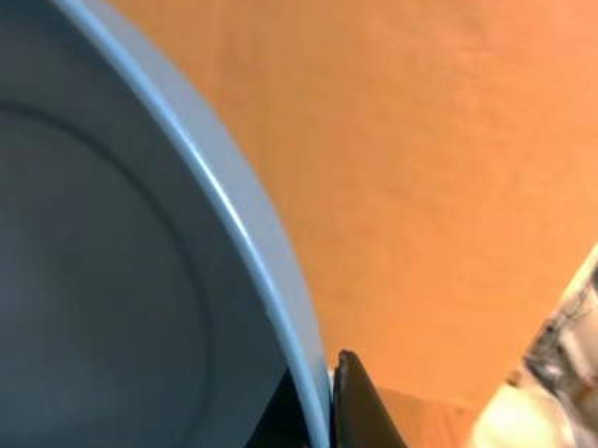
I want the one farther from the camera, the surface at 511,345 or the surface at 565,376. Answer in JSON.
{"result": "surface at 565,376"}

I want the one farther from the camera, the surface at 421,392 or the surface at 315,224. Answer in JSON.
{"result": "surface at 421,392"}

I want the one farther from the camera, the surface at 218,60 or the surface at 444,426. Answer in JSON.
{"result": "surface at 444,426"}

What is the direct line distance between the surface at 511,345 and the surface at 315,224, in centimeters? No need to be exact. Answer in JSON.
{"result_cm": 27}

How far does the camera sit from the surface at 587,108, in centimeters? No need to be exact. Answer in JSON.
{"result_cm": 39}

